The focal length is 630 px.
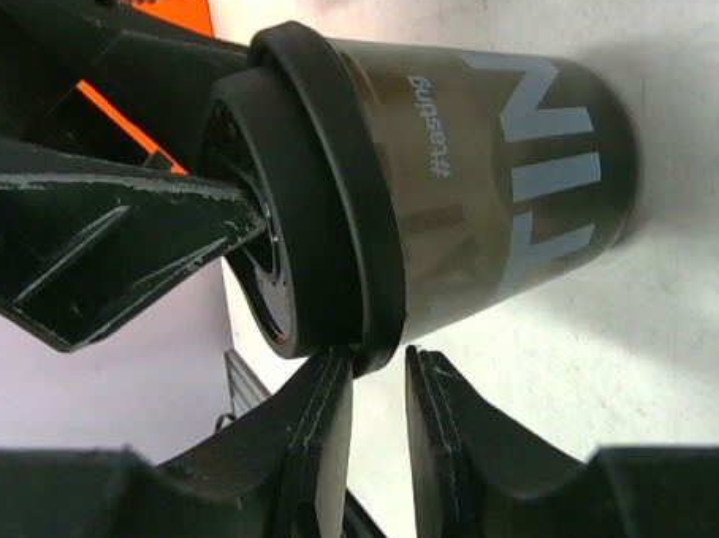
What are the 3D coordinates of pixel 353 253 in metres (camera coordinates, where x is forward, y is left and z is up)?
(0.140, 0.001, 0.003)

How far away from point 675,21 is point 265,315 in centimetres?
13.3

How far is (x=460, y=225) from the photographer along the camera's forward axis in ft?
0.482

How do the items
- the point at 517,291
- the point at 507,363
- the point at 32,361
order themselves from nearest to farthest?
the point at 517,291
the point at 507,363
the point at 32,361

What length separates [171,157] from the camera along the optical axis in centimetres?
21.9

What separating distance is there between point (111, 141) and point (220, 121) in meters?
0.080

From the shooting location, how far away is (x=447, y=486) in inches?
3.10

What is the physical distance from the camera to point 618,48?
0.571 ft

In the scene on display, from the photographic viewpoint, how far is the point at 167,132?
0.695 feet

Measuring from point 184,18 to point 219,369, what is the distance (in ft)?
1.449

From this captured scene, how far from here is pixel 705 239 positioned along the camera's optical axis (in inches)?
6.31

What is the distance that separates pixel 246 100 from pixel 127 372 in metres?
0.699

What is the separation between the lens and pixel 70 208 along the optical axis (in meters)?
0.166

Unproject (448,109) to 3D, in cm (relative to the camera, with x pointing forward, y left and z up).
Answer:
(14.9, -2.2, 3.8)

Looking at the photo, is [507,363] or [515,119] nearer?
[515,119]

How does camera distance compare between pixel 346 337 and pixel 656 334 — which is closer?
pixel 346 337

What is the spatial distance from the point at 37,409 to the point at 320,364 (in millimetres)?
729

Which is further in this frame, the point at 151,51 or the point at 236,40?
the point at 236,40

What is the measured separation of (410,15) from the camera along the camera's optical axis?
270 millimetres

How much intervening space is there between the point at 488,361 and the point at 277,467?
204mm

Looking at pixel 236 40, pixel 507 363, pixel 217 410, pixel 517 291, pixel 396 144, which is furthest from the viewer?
pixel 217 410

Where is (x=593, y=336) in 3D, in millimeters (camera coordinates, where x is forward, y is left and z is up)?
(206, -78, -22)

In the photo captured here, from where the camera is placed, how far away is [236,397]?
0.816m
